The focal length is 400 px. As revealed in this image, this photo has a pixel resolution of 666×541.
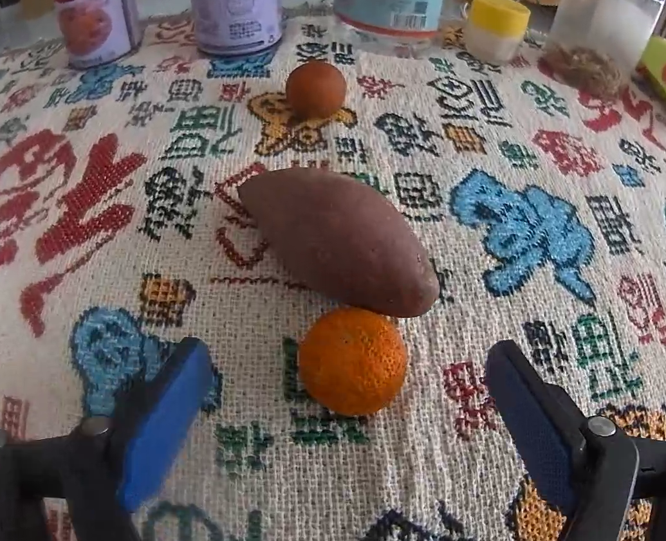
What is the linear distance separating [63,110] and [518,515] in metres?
0.308

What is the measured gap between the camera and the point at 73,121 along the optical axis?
190mm

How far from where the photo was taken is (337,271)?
11.7cm

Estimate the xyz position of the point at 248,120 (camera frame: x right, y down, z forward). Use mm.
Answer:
(-44, -76, 191)

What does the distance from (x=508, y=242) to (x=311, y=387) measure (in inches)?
4.01

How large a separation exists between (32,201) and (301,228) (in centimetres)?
14.8

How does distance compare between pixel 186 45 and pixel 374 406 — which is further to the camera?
pixel 186 45

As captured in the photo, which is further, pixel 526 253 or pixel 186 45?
pixel 186 45

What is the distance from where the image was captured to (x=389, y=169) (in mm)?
175

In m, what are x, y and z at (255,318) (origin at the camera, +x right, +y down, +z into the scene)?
(-0.026, 0.016, 0.133)

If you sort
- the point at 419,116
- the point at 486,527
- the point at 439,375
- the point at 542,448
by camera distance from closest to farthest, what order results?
the point at 542,448 → the point at 486,527 → the point at 439,375 → the point at 419,116

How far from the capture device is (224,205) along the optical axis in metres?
0.159

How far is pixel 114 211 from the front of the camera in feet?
0.509

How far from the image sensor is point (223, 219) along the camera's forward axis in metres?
0.155

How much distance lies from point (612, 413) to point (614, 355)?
0.083 feet

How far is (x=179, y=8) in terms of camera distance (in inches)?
11.27

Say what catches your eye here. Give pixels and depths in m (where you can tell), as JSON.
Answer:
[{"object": "brown sweet potato", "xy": [339, 248], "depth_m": 0.116}, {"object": "clear container", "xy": [606, 10]}, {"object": "small orange", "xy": [353, 364], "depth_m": 0.105}, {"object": "patterned tablecloth", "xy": [577, 390]}, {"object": "yellow-lidded cup", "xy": [497, 26], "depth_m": 0.224}, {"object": "small brown round fruit", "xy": [316, 91], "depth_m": 0.179}]

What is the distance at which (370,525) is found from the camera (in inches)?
3.87
